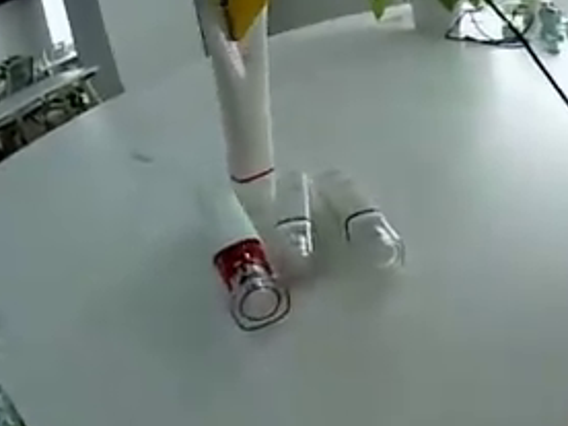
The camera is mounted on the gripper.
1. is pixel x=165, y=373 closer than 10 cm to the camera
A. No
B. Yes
A
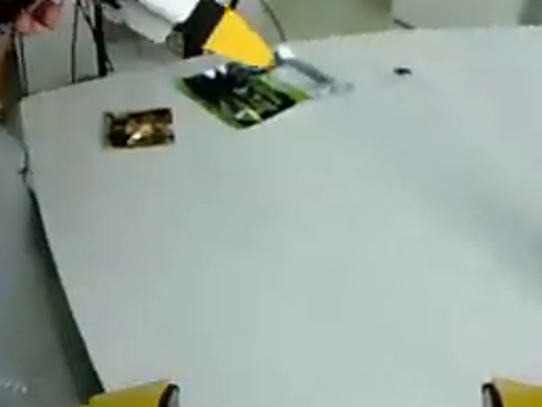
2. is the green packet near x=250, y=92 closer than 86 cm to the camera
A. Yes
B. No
A
